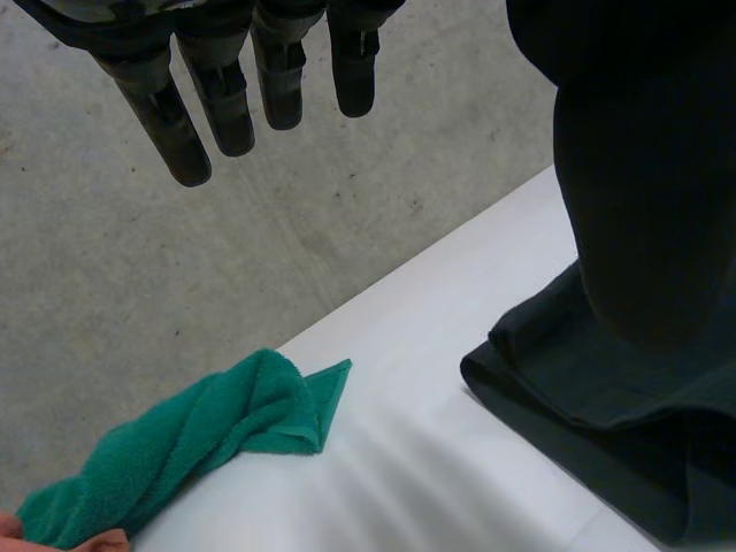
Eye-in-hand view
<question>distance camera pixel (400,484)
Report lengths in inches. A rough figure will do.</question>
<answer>Approximately 11 inches</answer>
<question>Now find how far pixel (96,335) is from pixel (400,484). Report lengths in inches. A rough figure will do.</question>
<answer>Approximately 20 inches</answer>
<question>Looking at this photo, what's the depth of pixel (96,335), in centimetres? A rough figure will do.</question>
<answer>Approximately 60 centimetres</answer>
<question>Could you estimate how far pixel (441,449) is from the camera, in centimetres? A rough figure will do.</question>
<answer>Approximately 28 centimetres</answer>
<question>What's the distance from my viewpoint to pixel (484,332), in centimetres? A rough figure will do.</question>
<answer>Approximately 38 centimetres</answer>
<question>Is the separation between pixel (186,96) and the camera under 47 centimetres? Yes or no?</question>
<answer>No</answer>
